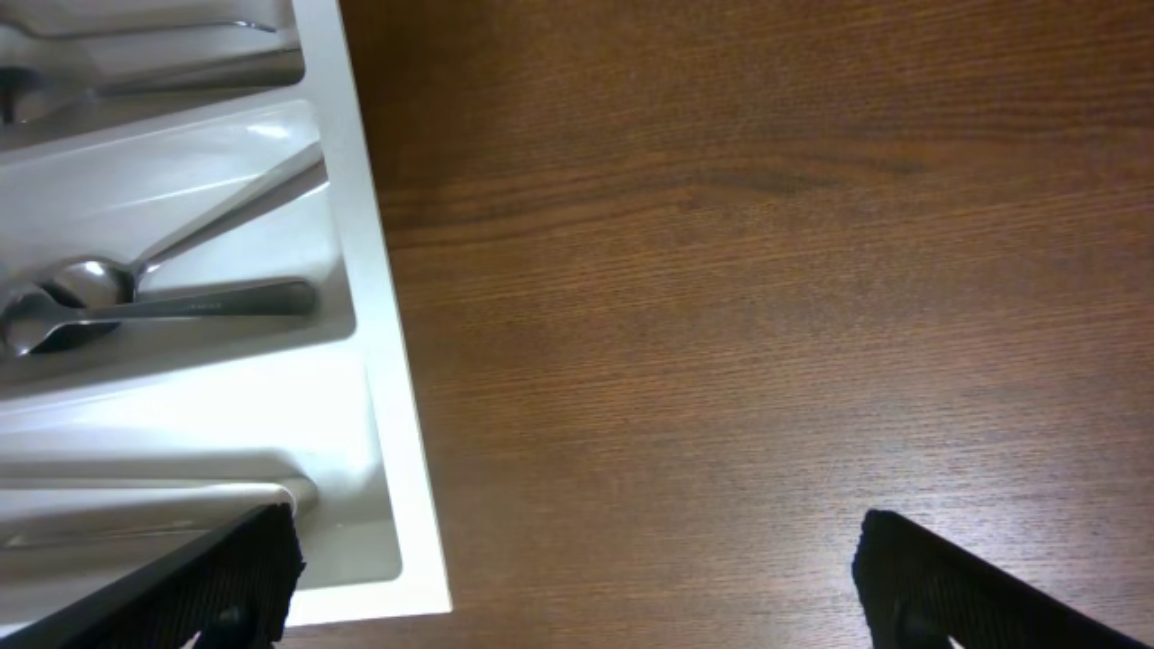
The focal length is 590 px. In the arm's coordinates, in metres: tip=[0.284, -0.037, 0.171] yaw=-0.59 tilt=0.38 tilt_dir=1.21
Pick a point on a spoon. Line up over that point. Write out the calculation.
Spoon: pixel (33, 316)
Where the gripper would land: (608, 373)
Offset right in the picture ≈ -0.292 m
Offset up in the picture ≈ 0.024 m
Picture right, in the arm's axes = (cos(yaw), sin(yaw)) = (cos(-0.59), sin(-0.59)) = (0.831, -0.556)
Picture up, in the arm's axes = (-sin(yaw), cos(yaw)) = (0.556, 0.831)
Move = offset right · picture right + offset up · picture up = -0.292 · (0.831, -0.556) + 0.024 · (0.556, 0.831) = (-0.229, 0.182) m
Goal = tip + move = (0.284, -0.037) + (-0.229, 0.182) = (0.055, 0.145) m
Distance to move = √((-0.229)² + 0.182²) = 0.293 m
Lined up to begin with (within 0.02 m)? 0.293 ≥ 0.02, so no
